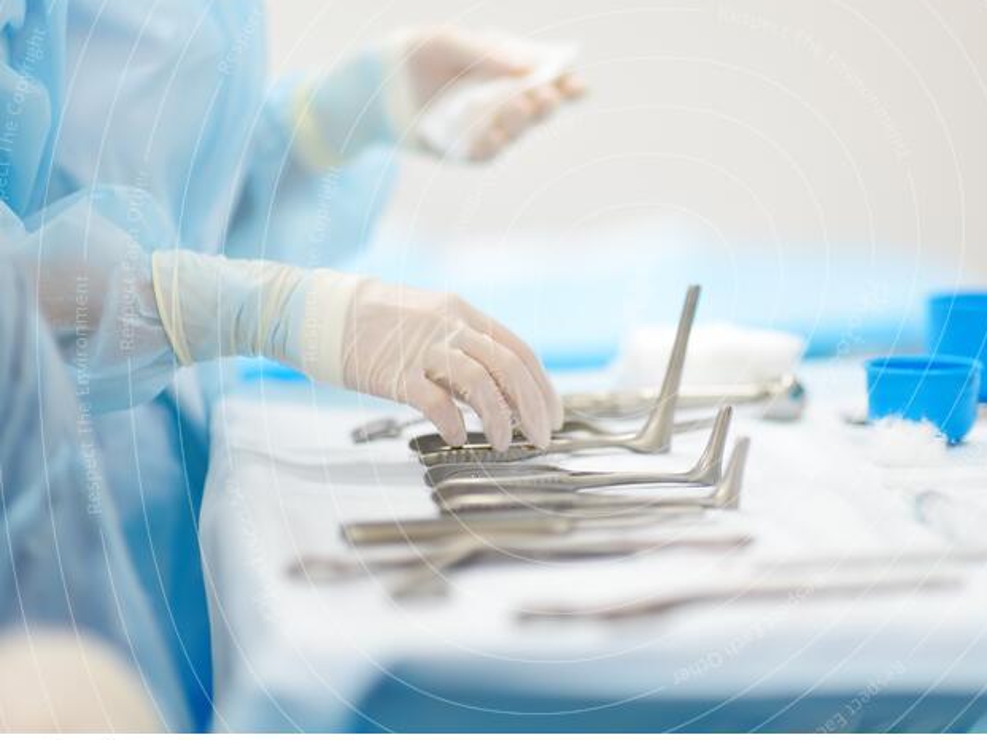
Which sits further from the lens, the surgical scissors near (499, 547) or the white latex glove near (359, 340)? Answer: The white latex glove.
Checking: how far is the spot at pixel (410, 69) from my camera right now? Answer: 1243 mm.
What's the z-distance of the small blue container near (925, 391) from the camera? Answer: 1092 mm.
